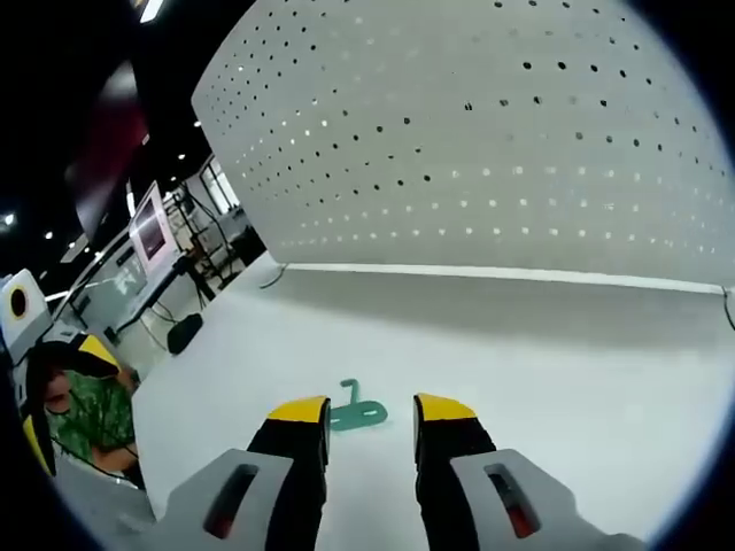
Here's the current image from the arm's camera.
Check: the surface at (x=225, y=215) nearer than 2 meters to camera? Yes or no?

No

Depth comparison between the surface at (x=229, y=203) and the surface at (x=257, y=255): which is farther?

surface at (x=229, y=203)

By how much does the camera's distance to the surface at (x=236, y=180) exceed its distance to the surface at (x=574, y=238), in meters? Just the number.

0.18

